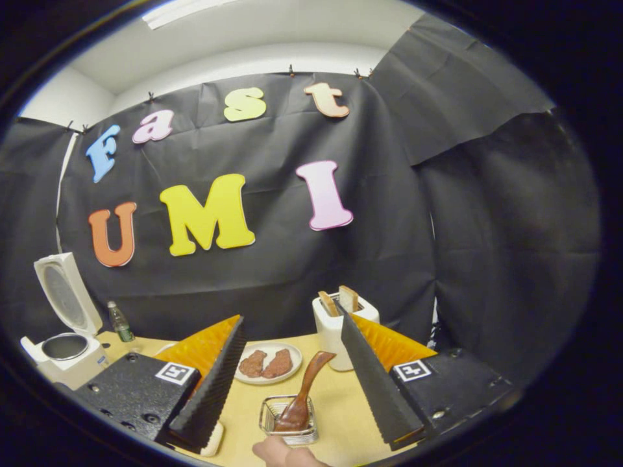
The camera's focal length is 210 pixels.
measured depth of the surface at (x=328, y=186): 79.8 cm.
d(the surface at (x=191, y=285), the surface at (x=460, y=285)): 108.3 cm.
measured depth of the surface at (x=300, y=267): 76.1 cm.
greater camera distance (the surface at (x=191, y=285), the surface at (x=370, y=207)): The surface at (x=370, y=207).
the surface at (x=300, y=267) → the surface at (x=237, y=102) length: 91.9 cm.
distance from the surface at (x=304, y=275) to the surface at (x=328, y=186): 40.1 cm.
